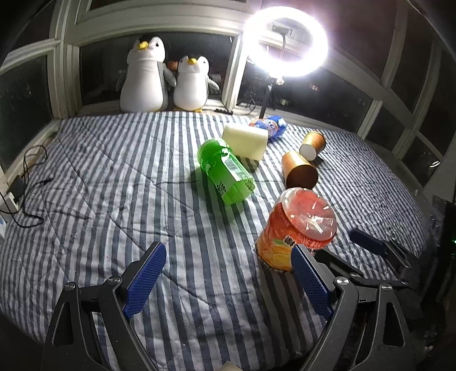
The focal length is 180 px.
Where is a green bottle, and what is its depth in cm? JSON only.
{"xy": [230, 177], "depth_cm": 27.0}
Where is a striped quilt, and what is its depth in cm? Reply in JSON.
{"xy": [128, 184], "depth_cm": 28.5}
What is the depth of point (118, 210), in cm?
24.4
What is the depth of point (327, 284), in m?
0.071
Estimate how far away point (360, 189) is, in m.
0.439
